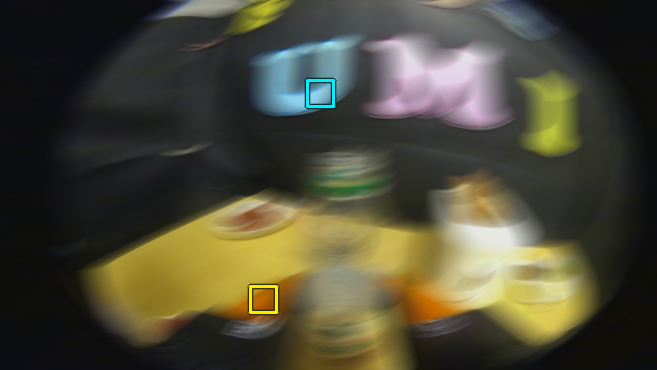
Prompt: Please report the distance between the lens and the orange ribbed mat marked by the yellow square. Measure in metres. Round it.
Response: 0.09

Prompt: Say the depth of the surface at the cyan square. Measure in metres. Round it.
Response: 0.56

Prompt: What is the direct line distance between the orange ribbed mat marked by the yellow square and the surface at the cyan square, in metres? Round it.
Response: 0.61

